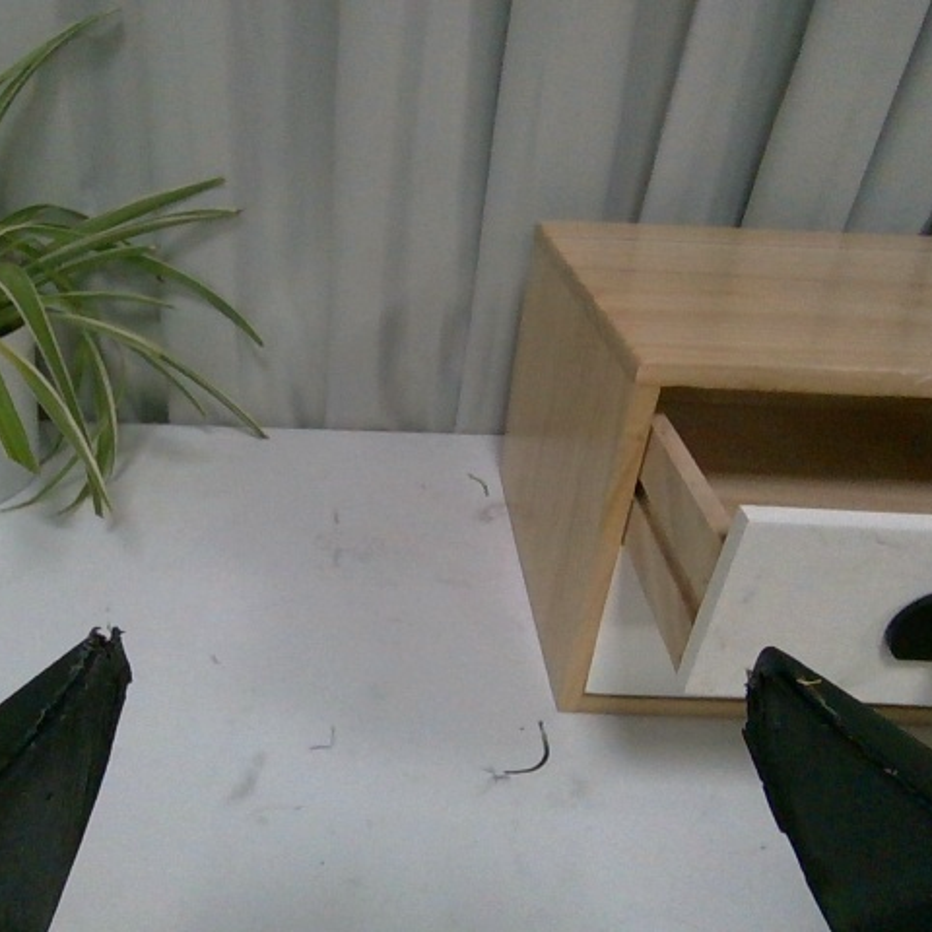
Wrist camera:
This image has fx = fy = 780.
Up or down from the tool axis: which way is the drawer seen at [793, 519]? down
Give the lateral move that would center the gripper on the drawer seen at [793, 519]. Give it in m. right by 0.127 metres
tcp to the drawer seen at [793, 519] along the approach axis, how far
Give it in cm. 12.2 centimetres
